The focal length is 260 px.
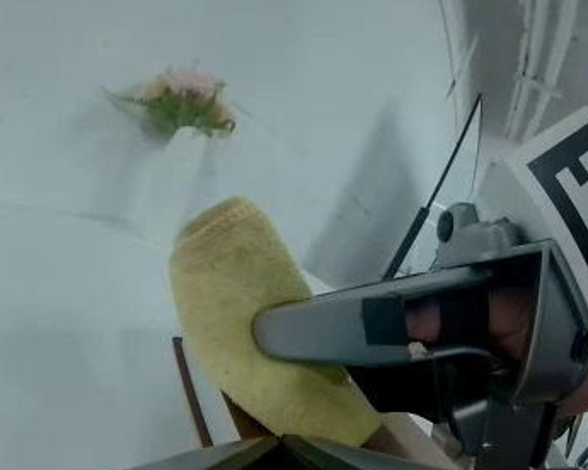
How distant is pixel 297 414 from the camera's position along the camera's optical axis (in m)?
0.113

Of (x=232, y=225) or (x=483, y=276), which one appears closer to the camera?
(x=483, y=276)

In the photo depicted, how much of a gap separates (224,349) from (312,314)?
5.7cm

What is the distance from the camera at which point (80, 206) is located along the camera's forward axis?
1.281 feet

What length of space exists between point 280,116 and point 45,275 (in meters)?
0.630

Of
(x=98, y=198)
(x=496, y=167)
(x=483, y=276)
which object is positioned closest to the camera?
(x=483, y=276)

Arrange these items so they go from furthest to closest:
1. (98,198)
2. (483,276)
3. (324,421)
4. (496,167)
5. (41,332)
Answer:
(496,167), (98,198), (41,332), (324,421), (483,276)

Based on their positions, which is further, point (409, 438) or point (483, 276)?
point (409, 438)

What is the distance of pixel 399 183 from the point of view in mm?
1483

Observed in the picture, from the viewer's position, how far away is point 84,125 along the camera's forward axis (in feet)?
1.166

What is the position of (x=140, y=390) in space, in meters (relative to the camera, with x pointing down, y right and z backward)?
(0.102, -0.107, -0.137)

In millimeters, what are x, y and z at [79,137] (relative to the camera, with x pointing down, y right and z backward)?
(-184, -346, -355)

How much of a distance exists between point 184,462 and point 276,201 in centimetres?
76.3

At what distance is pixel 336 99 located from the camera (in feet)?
2.686

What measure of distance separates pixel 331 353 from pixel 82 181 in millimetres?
499

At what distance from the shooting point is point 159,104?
15.69 inches

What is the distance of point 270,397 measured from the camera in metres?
0.116

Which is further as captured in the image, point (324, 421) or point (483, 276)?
point (324, 421)

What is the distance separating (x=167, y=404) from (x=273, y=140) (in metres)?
0.669

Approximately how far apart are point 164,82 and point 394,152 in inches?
45.60

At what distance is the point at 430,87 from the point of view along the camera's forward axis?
1316mm

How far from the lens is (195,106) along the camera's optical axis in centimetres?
39.9

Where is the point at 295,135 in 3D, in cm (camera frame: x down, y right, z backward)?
(-28.9, 0.6, -75.2)
